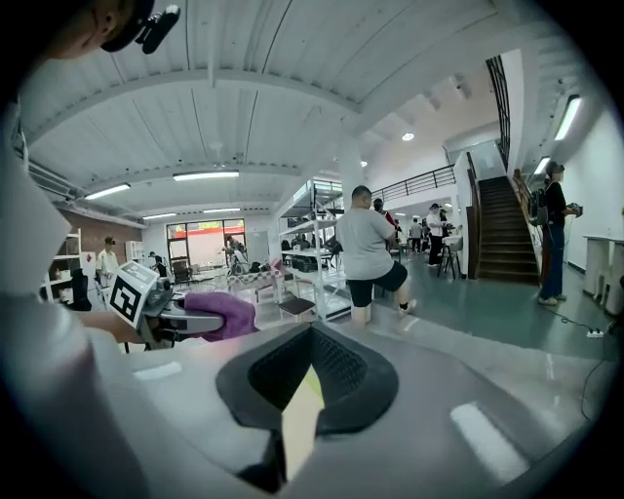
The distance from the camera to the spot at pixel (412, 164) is 202.8 in.
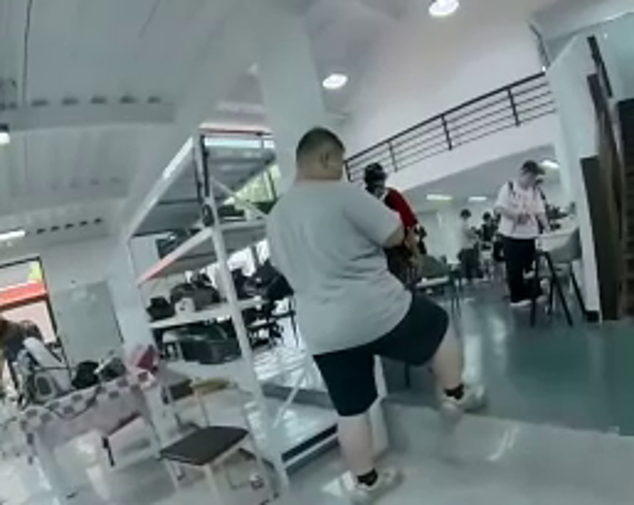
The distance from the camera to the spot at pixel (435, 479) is 58.2 in.
